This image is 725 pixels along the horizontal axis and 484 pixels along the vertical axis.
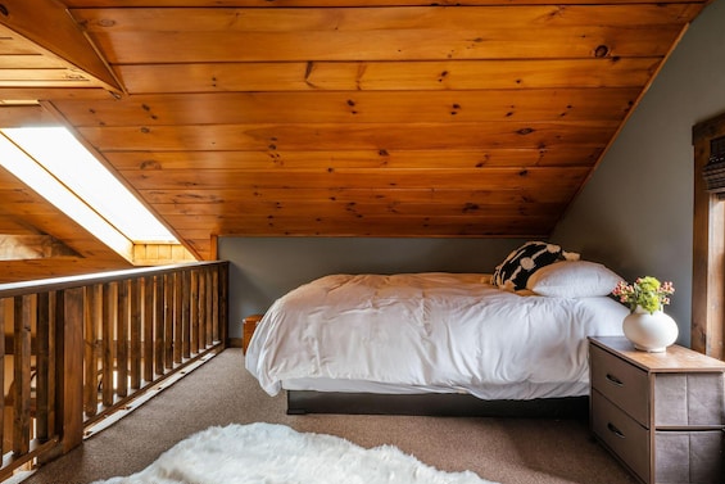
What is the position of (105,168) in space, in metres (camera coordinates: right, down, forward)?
(-1.88, -0.54, 3.30)

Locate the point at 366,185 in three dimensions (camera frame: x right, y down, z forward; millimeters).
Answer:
(32, -433, 3371)

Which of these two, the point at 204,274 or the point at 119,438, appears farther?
the point at 204,274

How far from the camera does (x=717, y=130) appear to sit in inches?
73.3

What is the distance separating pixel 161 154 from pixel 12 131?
115 centimetres

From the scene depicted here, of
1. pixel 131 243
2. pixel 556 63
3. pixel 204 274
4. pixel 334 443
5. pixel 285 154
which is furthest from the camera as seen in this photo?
pixel 131 243

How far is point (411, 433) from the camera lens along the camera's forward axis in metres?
2.16

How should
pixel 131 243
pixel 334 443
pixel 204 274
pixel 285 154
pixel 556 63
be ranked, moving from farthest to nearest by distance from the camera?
pixel 131 243, pixel 204 274, pixel 285 154, pixel 556 63, pixel 334 443

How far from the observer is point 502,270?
2947mm

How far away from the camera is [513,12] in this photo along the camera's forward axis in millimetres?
2142

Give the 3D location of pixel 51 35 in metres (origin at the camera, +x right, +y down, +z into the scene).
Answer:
(-1.45, -0.96, 2.11)

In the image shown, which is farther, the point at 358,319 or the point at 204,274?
the point at 204,274

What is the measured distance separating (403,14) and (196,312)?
266cm

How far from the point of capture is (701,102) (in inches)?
79.1

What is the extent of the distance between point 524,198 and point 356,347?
201cm

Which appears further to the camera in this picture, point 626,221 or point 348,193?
point 348,193

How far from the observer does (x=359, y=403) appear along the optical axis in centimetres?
236

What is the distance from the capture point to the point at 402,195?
3463mm

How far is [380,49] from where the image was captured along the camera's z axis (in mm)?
2349

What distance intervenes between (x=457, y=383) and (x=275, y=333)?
97 centimetres

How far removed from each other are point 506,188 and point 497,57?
3.94 feet

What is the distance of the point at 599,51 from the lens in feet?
7.55

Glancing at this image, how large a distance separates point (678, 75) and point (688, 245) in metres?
0.89
